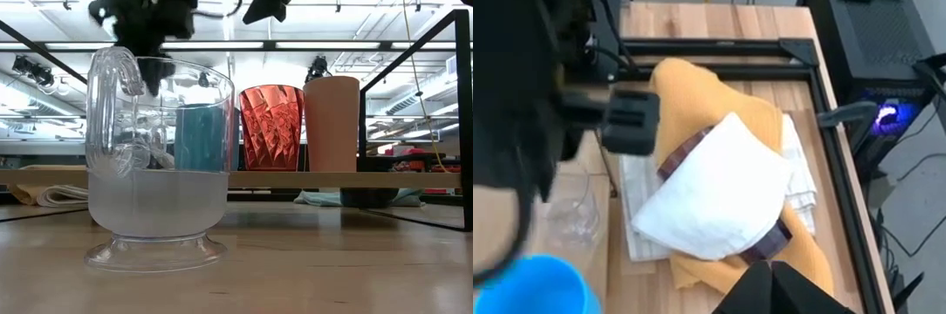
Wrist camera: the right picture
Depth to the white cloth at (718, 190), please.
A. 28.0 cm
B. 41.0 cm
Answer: B
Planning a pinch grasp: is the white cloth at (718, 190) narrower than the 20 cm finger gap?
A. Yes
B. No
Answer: A
